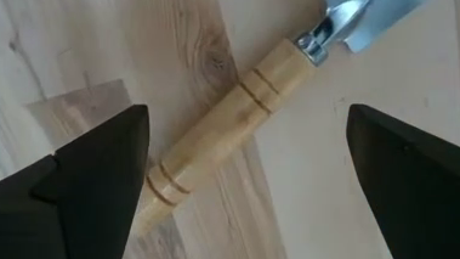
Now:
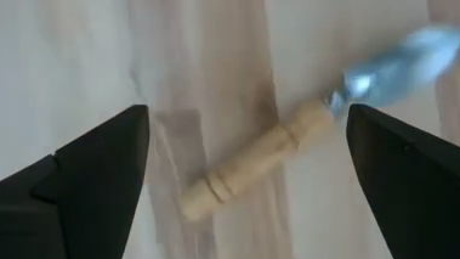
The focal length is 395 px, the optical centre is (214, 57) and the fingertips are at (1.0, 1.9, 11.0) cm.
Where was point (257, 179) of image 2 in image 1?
[221, 162]
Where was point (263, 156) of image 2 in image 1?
[223, 133]
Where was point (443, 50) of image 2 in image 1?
out of view
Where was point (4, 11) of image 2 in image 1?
out of view
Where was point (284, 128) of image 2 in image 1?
[247, 92]
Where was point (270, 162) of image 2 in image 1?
[233, 140]
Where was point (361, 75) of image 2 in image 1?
out of view
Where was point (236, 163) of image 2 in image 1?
[186, 151]
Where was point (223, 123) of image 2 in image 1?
[162, 93]
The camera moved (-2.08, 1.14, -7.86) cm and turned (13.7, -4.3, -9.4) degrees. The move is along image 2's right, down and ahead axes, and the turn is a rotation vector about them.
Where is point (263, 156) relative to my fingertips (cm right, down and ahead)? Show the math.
Match in image 1: (223, 133)
Lens distortion: small
Without the rotation = (223, 133) rotated by (-13.7, 4.3, 9.4) degrees = (233, 241)
Shift in y = 241 − 156 = 85 px
Pixels from centre = 241 − 57 = 184 px
Depth = (focal length × move down − pixels from centre × move ahead) / shift = (395 × 1.14 − 184 × (-7.86)) / 85 = (450.3 − (-1446.24)) / 85 = 1896.54 / 85 = 22.3 cm
Right of the camera = (x − centre x) × depth / focal length = (263 − 214) × 22.3 / 395 = 2.8 cm
Down from the camera = (y − centre y) × depth / focal length = (156 − 57) × 22.3 / 395 = 5.6 cm
Offset = (right, down, depth) − fingertips = (2.8, 5.6, 22.3) − (1.0, 1.9, 11.0) = (1.8, 3.7, 11.3) cm
Would the fingertips close on that exact spot? no
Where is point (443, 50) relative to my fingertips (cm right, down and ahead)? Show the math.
Match in image 1: out of view, so can't triangulate
Depth ≈ 21.9 cm
Right of the camera = (x − centre x) × depth / focal length = (443 − 214) × 21.9 / 395 = 12.7 cm
Down from the camera = (y − centre y) × depth / focal length = (50 − 57) × 21.9 / 395 = -0.4 cm
Offset = (right, down, depth) − fingertips = (12.7, -0.4, 21.9) − (1.0, 1.9, 11.0) = (11.7, -2.3, 10.9) cm
Would the fingertips close on that exact spot? no
